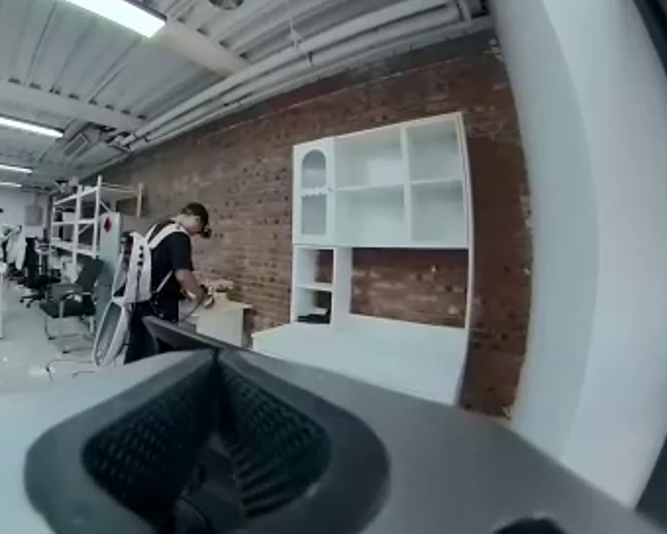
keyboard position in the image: no keyboard in view
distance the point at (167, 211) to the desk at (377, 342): 2.69 metres
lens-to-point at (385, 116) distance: 1.85 metres
